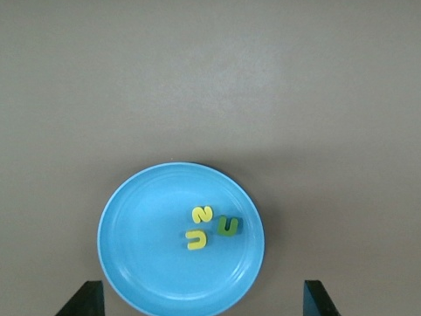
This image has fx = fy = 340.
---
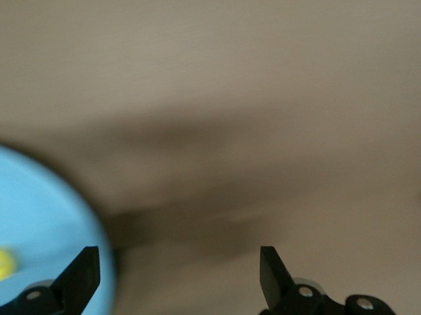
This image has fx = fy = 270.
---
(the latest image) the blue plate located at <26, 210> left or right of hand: Left
